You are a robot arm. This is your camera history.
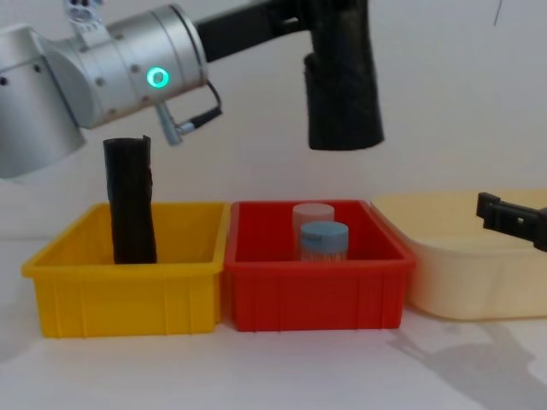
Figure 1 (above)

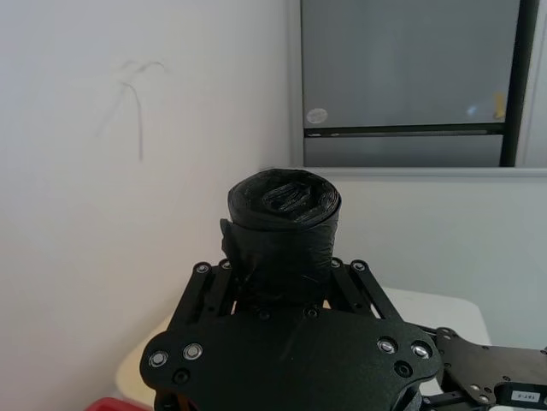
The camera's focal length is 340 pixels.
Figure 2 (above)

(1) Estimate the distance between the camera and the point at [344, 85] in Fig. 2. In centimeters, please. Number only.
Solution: 103.3
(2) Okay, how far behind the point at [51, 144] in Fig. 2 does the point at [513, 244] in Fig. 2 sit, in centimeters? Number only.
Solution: 37.6
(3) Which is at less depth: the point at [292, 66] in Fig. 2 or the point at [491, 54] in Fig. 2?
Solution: point at [491, 54] in Fig. 2
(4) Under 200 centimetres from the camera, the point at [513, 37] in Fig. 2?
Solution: yes
